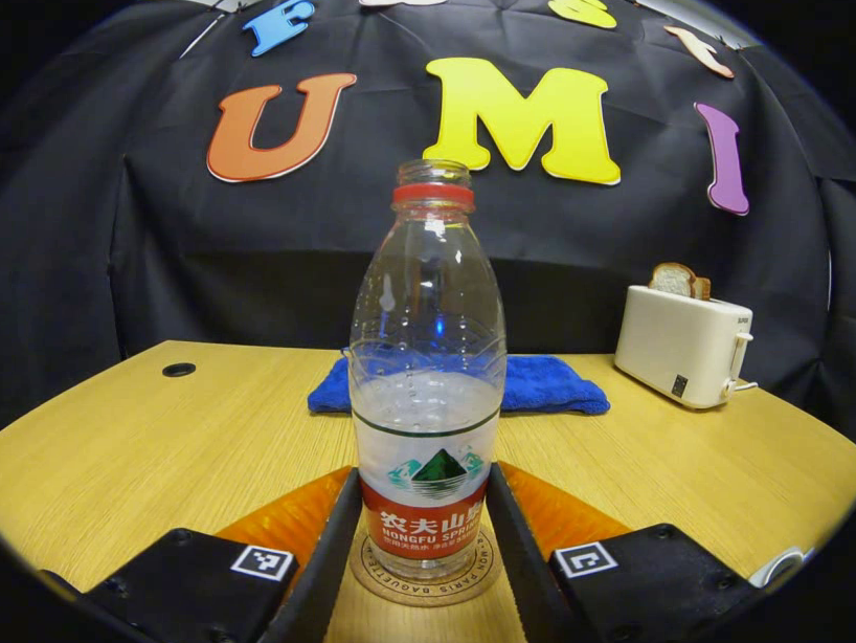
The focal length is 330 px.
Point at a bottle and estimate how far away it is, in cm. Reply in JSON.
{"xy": [427, 323], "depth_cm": 9.6}
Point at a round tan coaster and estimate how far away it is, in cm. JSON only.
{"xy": [455, 588], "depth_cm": 12.4}
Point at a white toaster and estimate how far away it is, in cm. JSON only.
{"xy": [683, 341], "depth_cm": 33.9}
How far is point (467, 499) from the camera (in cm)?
11.4
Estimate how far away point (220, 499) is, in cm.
17.4
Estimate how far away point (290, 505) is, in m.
0.102
